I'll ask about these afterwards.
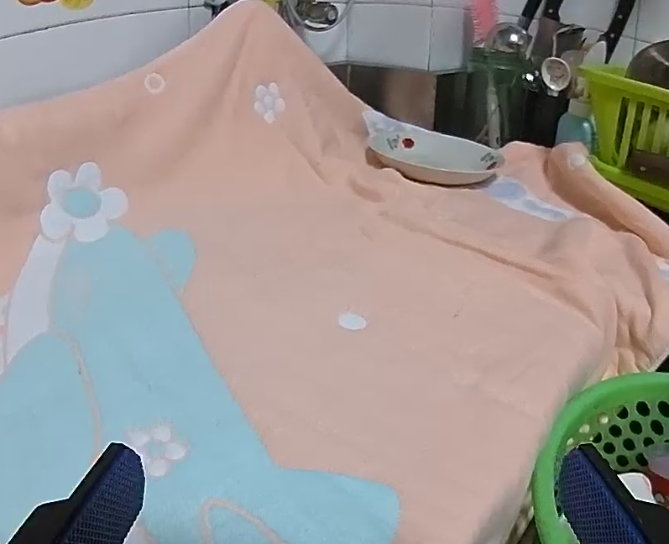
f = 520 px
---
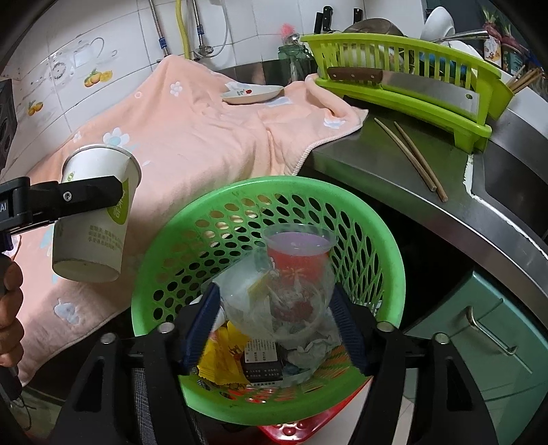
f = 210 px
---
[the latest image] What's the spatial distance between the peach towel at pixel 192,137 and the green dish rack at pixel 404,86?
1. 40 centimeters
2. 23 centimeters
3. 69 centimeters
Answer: 1
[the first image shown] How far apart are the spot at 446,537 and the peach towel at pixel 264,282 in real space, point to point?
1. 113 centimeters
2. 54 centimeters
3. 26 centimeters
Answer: 3
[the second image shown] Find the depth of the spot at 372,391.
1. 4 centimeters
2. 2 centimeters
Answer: 1
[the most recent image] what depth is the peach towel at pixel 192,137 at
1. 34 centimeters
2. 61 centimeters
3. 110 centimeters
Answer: 1
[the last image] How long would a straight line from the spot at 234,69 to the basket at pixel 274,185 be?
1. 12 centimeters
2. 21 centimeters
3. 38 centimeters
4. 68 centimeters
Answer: 4
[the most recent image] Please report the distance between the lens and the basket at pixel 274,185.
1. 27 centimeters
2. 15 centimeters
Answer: 1
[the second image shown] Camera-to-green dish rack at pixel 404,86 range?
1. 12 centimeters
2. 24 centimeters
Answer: 2
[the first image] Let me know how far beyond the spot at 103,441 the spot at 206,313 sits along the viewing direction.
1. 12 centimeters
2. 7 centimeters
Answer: 1
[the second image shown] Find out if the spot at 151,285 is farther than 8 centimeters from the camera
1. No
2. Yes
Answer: 2
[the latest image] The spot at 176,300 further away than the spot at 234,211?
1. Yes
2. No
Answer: 2
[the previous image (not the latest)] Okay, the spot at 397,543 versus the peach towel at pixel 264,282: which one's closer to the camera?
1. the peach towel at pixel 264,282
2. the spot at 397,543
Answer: 2
